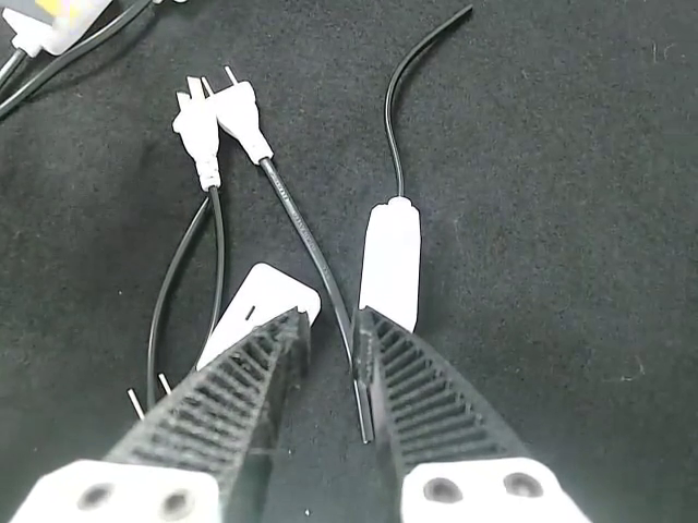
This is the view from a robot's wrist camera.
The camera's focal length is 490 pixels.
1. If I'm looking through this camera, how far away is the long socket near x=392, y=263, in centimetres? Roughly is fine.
19
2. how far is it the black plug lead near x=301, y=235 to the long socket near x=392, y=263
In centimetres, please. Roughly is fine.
5
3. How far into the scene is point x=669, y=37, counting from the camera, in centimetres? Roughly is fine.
24
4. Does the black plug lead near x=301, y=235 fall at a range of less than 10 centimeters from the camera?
nope
